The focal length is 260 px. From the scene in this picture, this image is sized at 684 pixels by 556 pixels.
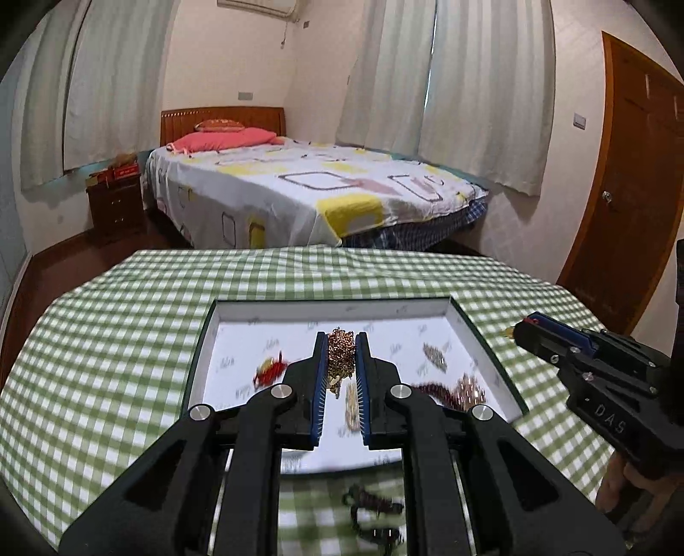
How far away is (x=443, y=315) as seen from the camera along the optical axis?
1.231 ft

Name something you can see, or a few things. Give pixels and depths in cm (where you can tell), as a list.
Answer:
- white tray [240,308]: 31.3 cm
- gold chain [340,355]
- green checked cloth [107,364]

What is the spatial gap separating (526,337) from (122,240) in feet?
7.409

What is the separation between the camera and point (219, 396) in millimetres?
225

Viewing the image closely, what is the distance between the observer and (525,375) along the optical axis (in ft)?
0.919

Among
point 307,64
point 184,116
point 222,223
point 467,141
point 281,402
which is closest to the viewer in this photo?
point 281,402

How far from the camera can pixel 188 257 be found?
485 millimetres

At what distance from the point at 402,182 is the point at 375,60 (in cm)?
139.9

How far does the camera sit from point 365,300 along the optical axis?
1.127ft

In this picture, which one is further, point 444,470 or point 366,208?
point 366,208

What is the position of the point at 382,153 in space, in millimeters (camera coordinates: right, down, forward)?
(300, -916, 1815)

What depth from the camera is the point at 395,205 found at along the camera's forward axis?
2.444 feet

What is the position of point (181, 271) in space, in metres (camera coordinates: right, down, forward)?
(-0.274, -0.008, 0.391)

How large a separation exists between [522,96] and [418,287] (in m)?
1.573

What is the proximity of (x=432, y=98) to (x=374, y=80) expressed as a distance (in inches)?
20.08

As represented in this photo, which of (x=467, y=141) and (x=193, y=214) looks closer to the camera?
(x=193, y=214)

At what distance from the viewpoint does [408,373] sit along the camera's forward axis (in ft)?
0.919

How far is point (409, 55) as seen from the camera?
4.450 feet
